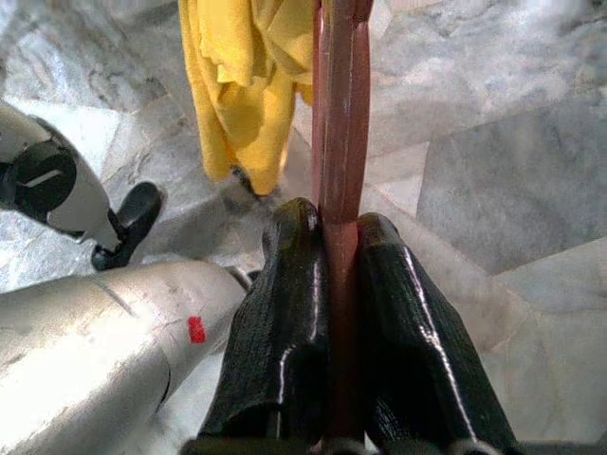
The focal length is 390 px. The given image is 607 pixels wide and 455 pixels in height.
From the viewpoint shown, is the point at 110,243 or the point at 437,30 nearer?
the point at 110,243

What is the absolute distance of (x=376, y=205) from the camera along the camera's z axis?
74.8cm

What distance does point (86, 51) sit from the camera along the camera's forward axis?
0.762 meters

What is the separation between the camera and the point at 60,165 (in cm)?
37.9

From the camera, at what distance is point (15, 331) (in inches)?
5.36

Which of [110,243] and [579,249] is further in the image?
[579,249]

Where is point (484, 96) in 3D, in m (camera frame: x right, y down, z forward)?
(0.380, -0.274, 0.809)

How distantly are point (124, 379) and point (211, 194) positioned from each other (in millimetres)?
592

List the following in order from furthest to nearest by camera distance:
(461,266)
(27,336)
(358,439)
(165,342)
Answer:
(461,266) → (165,342) → (27,336) → (358,439)

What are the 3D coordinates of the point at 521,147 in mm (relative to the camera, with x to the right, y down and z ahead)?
(451, -162, 796)

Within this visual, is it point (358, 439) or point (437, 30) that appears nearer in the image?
point (358, 439)

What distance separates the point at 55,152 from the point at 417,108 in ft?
2.170

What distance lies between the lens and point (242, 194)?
72.9cm

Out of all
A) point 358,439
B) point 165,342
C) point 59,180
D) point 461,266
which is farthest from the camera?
point 461,266

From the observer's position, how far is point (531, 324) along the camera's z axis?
742mm

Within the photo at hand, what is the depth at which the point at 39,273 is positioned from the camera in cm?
68.5

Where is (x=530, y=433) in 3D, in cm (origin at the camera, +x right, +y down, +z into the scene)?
(42.1, 39.2, 71.4)

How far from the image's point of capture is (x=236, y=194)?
2.389 feet

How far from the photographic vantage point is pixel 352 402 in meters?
0.064

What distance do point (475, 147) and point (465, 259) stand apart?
235 millimetres

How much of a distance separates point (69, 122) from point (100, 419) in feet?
2.484

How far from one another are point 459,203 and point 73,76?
2.657ft

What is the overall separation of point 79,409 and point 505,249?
2.585 feet
